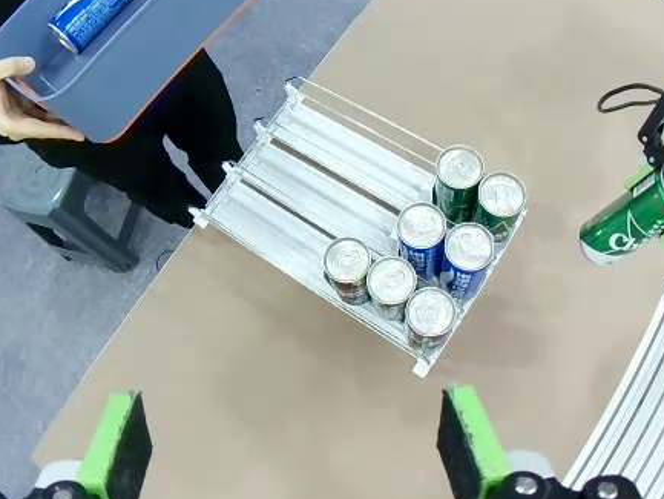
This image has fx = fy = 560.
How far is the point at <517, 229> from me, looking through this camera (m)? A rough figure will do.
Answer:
0.69
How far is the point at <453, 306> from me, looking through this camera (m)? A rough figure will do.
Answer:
0.55
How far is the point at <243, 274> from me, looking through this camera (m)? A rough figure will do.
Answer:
0.73
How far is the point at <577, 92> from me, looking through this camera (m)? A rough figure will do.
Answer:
0.74
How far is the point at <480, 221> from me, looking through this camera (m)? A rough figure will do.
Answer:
0.60
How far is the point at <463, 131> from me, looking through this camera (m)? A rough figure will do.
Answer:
0.74
